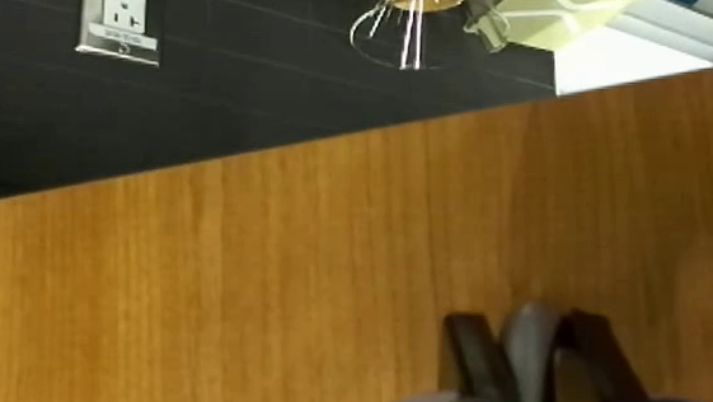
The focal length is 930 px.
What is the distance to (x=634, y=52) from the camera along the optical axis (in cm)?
144.9

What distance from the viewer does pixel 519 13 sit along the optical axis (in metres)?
0.954

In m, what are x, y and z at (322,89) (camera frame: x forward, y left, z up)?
(0.882, 0.032, 0.102)

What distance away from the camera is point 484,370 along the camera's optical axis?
144 millimetres

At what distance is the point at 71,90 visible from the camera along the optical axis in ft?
2.456

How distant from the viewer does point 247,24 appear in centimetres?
85.2

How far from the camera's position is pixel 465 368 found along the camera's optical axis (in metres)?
0.149

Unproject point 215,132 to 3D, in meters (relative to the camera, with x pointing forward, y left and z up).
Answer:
(0.811, 0.121, 0.057)

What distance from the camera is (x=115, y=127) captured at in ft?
2.502

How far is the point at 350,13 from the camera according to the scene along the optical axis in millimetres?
918

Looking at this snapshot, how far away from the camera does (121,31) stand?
78.0 cm
